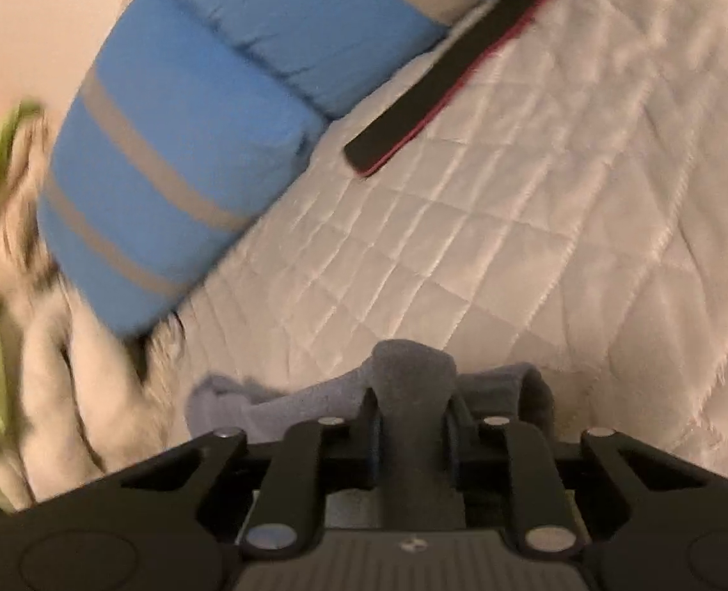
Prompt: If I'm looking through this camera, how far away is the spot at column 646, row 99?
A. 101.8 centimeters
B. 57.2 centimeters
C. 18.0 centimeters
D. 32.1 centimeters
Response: C

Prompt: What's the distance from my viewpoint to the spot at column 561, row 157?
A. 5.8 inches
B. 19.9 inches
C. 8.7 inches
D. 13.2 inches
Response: C

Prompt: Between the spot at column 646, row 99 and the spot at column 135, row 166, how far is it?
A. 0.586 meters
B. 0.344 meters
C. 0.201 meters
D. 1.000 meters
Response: A

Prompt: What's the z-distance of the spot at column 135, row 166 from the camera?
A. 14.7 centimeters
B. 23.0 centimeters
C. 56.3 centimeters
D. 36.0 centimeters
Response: C

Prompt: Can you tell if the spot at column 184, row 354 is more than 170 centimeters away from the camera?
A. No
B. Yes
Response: A

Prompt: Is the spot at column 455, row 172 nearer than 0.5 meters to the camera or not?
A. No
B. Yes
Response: B

